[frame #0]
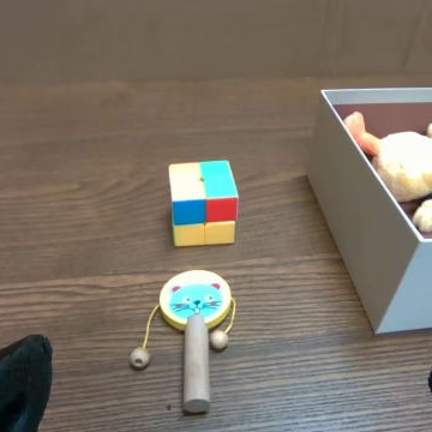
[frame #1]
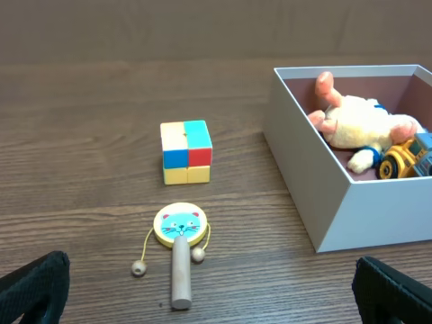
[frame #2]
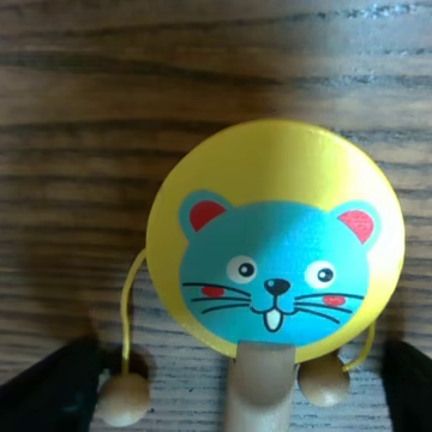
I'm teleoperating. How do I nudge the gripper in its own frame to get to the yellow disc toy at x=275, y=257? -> right 0.7 centimetres, then up 3.3 centimetres, then back 0.7 centimetres
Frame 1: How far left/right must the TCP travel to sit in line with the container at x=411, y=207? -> right 15.9 centimetres
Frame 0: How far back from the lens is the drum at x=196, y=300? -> 26.9 centimetres
